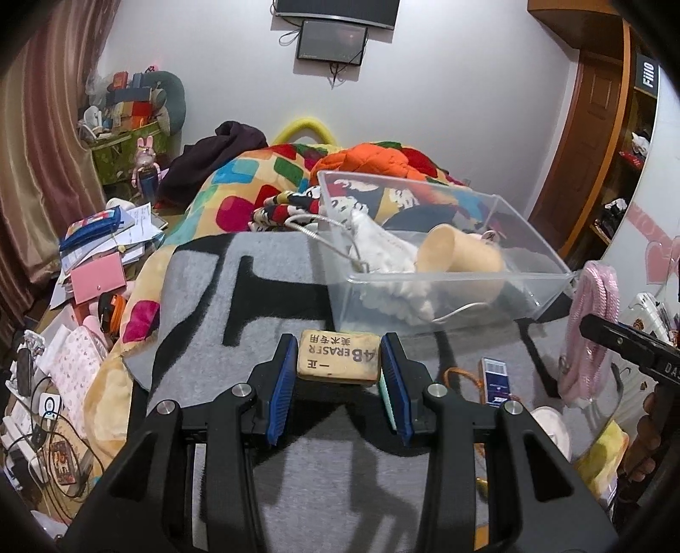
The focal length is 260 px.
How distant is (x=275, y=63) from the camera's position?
3.921 feet

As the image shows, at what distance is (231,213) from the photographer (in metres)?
0.57

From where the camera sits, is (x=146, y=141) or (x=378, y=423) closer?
(x=378, y=423)

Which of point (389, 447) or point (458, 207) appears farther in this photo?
point (458, 207)

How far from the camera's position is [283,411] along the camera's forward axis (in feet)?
0.26

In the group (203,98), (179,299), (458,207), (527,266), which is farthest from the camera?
(203,98)

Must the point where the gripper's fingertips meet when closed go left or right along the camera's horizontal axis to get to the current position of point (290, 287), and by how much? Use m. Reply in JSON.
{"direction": "left", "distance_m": 0.044}

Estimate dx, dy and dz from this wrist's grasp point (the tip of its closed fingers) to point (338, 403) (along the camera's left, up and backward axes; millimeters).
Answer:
(1, -51, -29)

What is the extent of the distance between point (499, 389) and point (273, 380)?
183 millimetres

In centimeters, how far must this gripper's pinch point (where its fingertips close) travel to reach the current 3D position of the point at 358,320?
5.1

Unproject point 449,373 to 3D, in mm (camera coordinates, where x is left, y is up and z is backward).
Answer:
(-88, -79, -187)

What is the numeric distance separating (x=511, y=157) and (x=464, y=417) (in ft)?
8.05

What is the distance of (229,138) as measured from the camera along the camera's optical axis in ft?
2.39

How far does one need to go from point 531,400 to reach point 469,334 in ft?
0.31

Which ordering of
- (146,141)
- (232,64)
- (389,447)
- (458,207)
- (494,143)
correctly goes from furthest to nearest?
1. (494,143)
2. (232,64)
3. (146,141)
4. (458,207)
5. (389,447)

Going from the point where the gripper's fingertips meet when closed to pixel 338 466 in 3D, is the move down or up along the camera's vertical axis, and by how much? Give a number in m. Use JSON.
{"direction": "down", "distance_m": 0.081}

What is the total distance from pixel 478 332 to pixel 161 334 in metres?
0.28

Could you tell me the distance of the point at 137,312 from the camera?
1.058 feet

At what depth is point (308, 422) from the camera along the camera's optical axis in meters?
0.15

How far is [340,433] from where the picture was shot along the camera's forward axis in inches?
5.66

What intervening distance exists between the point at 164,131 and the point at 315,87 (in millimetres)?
1003

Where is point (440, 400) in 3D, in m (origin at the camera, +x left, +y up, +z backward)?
(-0.030, -0.038, -0.069)

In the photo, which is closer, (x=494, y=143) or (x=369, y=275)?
(x=369, y=275)

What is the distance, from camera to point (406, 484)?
0.12 metres

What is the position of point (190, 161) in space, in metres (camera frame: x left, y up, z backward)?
(0.501, 0.379, -0.706)

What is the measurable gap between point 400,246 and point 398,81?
5.526ft

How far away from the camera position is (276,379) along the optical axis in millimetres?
83
